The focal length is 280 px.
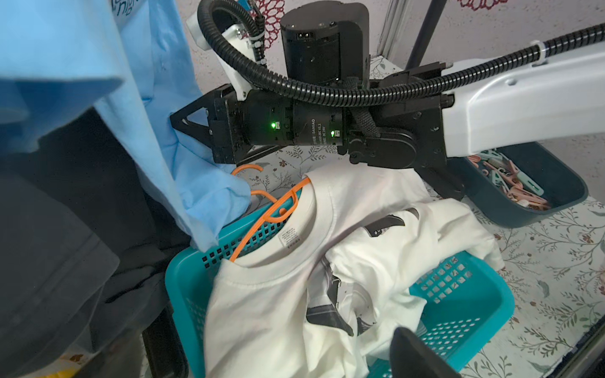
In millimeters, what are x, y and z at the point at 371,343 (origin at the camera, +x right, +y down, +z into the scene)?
(80, 174, 358)

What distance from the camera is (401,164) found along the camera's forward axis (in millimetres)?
253

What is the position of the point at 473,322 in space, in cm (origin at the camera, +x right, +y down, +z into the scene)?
(19.2, 14.3, 35.2)

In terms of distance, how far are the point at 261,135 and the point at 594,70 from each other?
24.0cm

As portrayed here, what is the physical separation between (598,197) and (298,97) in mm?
780

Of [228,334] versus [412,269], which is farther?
[412,269]

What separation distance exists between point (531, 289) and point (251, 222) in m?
0.448

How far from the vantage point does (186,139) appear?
32.4 cm

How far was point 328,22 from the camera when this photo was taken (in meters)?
0.210

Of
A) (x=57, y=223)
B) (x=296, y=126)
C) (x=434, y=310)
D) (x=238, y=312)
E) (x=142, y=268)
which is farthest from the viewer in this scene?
(x=434, y=310)

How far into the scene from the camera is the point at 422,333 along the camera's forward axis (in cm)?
40.7

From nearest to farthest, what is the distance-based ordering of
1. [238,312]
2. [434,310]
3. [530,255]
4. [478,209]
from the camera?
1. [238,312]
2. [434,310]
3. [530,255]
4. [478,209]

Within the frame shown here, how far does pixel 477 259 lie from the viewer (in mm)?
376

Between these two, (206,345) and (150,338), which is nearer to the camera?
(206,345)

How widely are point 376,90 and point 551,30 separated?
64.3cm

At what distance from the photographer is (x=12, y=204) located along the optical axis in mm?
101

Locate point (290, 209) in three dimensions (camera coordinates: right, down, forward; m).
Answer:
(-0.021, 0.027, 0.401)

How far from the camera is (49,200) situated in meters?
0.120

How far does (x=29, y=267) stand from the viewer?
101 mm

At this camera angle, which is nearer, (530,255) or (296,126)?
(296,126)

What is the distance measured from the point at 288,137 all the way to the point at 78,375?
23.4cm

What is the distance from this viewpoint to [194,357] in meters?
0.276
